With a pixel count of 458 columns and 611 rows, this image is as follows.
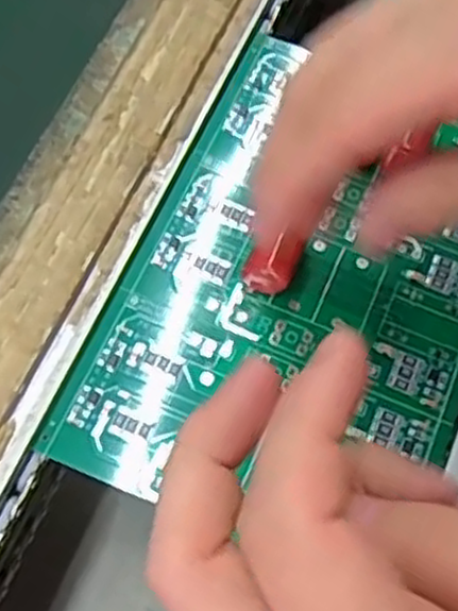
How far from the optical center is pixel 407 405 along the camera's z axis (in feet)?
0.89

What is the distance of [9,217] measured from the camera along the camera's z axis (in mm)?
280

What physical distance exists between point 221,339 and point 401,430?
0.223 ft

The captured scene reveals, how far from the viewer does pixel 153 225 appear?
29.3 cm

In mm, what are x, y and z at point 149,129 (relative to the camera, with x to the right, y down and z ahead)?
(-29, -65, 298)

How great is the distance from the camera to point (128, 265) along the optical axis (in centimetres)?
28.6

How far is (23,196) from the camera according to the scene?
28.4 cm

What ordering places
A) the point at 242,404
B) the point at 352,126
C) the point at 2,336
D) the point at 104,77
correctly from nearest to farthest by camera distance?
1. the point at 242,404
2. the point at 352,126
3. the point at 2,336
4. the point at 104,77

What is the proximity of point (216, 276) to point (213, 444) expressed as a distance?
0.14 meters

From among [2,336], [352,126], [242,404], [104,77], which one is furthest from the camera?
[104,77]

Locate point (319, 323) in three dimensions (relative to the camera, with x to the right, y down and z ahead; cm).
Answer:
(3.2, 0.6, 28.1)

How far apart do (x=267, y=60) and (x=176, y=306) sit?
11.3 centimetres

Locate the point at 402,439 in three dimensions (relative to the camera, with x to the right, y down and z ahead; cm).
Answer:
(5.8, 4.4, 26.5)

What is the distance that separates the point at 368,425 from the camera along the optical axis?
0.874 feet

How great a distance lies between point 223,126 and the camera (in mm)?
311

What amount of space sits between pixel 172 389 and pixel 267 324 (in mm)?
40

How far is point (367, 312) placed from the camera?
28.2 cm

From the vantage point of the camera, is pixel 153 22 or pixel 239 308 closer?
pixel 239 308

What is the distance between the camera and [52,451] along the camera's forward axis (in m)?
0.26

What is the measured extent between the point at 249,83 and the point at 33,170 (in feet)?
0.30

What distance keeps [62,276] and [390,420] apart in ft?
0.40

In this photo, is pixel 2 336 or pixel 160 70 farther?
pixel 160 70
